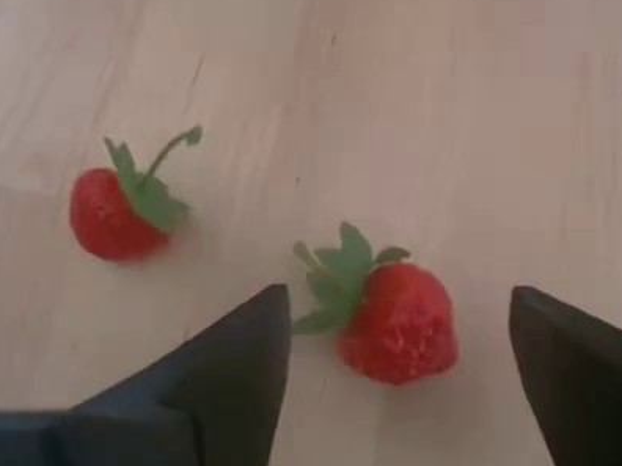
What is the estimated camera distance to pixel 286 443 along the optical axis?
14.0 cm

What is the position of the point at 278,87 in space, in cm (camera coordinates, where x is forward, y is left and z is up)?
(15.8, 1.0, 4.5)

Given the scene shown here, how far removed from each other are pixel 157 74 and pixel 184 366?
0.364 ft

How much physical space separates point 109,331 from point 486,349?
4.22 inches

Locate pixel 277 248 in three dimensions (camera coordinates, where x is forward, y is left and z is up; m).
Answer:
(0.149, 0.010, -0.005)

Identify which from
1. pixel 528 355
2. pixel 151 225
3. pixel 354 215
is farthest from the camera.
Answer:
pixel 354 215

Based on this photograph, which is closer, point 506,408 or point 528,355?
point 528,355

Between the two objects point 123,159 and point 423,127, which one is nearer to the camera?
point 123,159

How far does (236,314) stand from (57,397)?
3.02 inches

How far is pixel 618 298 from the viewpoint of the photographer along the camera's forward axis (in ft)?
0.508

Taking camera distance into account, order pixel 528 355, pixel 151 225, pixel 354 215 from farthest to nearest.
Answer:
1. pixel 354 215
2. pixel 151 225
3. pixel 528 355

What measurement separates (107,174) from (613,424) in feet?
0.392

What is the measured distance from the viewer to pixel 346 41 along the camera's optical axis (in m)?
0.162

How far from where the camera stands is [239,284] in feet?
0.481

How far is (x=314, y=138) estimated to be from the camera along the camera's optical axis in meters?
0.156

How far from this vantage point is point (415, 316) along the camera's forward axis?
11.9 centimetres

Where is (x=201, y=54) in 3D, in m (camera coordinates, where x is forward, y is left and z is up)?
(0.157, 0.033, 0.055)

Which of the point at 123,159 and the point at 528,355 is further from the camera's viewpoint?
the point at 123,159

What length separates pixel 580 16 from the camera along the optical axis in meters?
0.170

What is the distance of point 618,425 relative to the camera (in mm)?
62

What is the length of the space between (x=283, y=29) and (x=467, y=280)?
97mm

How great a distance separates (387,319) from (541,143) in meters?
0.086

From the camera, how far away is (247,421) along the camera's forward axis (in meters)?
0.079
